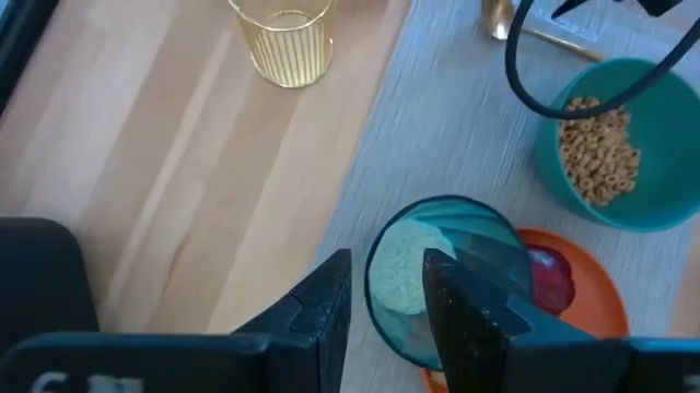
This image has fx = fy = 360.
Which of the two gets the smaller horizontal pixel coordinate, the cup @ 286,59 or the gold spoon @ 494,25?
the cup
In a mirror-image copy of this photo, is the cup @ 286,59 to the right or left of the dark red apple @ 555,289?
right
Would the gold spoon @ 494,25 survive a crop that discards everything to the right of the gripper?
no
